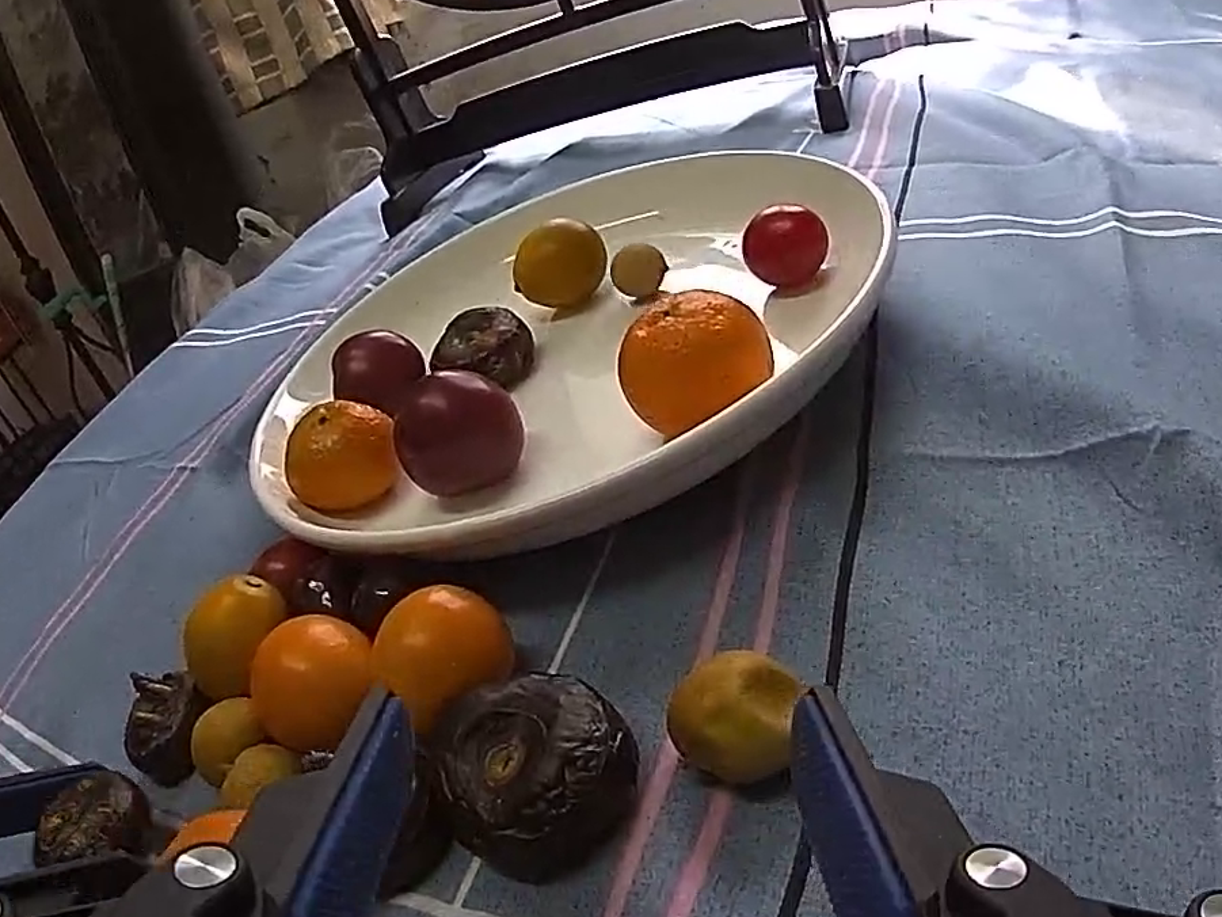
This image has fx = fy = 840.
Which direction, right or left in the image, do you nudge the orange @ (693, 357) to move it farther from the red fruit @ (460, 430)?

right

Which direction, right or left as seen by the camera, moves the orange @ (693, 357) horizontally farther from the red fruit @ (460, 430)?

right

If this photo were rotated 180 degrees, which would then sit nearer the bottom edge, the red fruit @ (460, 430) or the red tomato @ (784, 240)?

the red tomato

Sorting the red tomato @ (784, 240) and the red fruit @ (460, 430) by pixel row counted from the top, largest first, which ends up first in the list: the red tomato @ (784, 240) or the red fruit @ (460, 430)?

the red fruit

